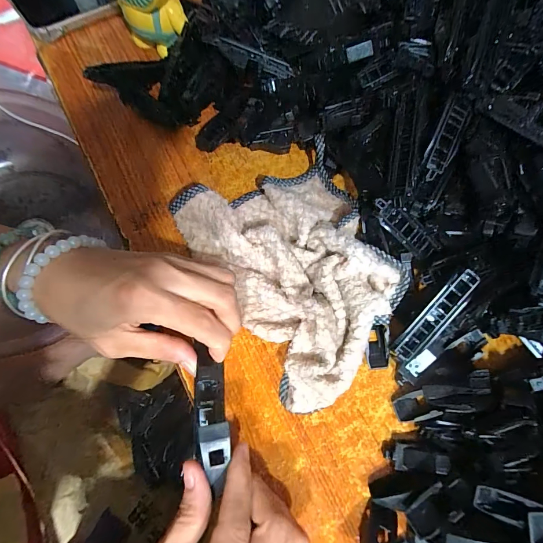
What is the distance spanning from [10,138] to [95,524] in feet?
1.955

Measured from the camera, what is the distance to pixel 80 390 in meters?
0.550

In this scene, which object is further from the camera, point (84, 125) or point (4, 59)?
point (4, 59)

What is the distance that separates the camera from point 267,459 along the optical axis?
0.725 ft

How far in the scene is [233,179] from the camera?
290 mm

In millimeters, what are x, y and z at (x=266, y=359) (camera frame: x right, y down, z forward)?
(-3, 63, 242)

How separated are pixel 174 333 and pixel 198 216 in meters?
0.088

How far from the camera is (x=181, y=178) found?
0.288 metres

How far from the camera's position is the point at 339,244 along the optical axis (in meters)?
0.235

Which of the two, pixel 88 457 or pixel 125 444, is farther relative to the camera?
pixel 125 444

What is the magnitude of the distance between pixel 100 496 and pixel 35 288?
1.421 ft

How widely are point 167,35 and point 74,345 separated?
1.296ft

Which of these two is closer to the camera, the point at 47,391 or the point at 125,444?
the point at 47,391

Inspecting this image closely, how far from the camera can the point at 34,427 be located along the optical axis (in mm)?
479

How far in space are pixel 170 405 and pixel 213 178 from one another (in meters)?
0.471

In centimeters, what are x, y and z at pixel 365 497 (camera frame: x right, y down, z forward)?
(6.1, 14.6, 21.4)

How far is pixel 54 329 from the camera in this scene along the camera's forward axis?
0.488m

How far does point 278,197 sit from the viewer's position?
26.4 cm

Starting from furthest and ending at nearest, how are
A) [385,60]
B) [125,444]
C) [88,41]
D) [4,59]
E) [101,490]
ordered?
[4,59] > [125,444] > [101,490] > [88,41] > [385,60]

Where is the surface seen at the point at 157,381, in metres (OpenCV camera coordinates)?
(-0.199, 0.194, 0.612)

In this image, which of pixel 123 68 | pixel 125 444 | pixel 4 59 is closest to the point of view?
pixel 123 68

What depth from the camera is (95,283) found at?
19.3cm

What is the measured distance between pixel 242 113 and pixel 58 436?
50.3 centimetres
